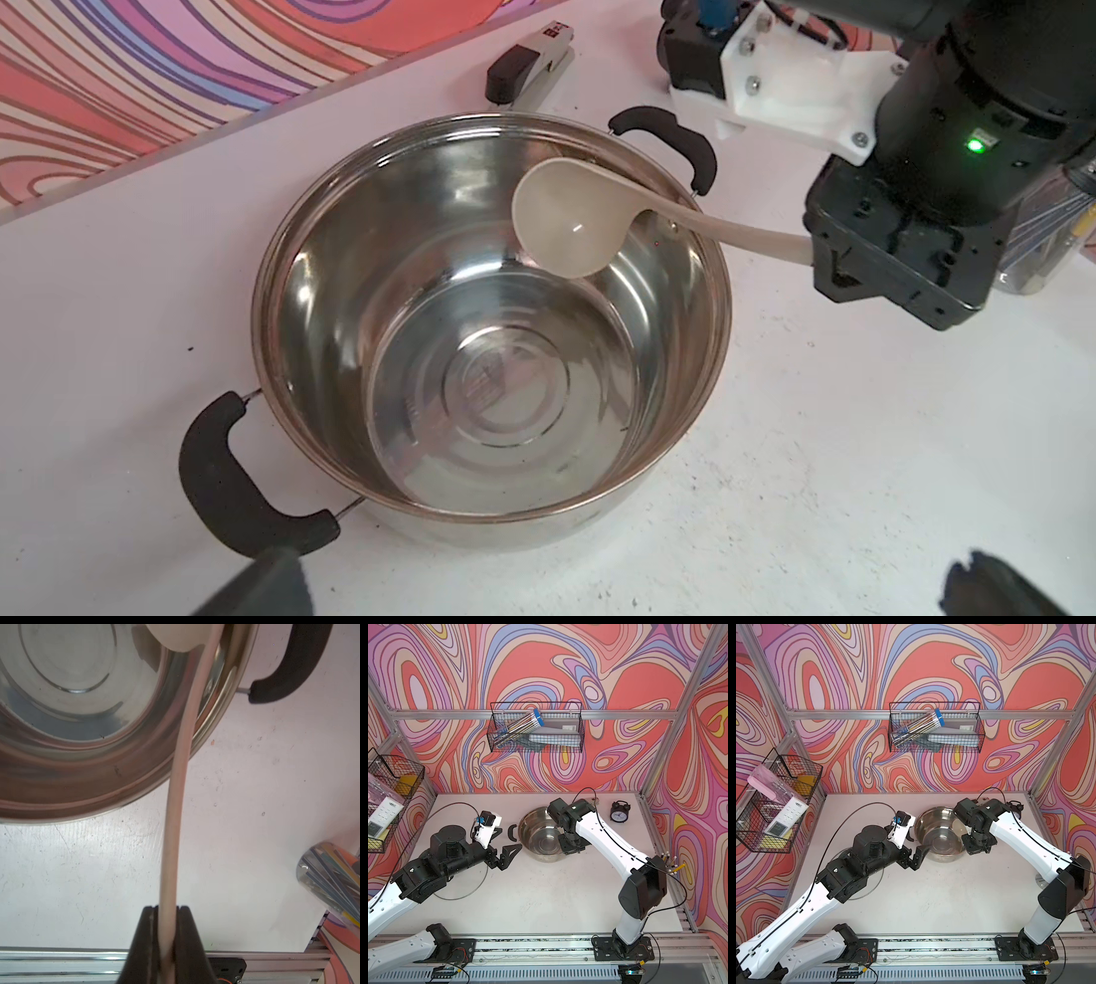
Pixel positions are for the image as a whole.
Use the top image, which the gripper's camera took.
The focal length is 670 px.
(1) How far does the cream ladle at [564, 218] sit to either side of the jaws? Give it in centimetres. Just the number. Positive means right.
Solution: -4.5
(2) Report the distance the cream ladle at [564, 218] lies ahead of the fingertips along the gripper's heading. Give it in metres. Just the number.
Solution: 0.355
